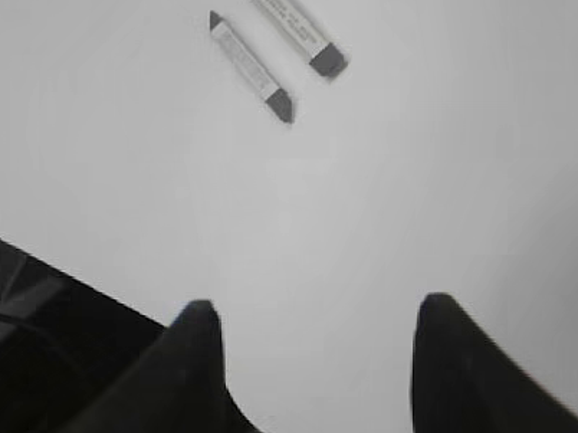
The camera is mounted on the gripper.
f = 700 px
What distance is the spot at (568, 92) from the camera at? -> 13.0 inches.
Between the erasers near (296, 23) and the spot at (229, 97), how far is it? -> 2.0 inches.
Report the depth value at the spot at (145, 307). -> 14.8 inches.
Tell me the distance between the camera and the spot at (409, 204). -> 13.7 inches.
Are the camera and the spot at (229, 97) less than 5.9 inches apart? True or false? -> False.
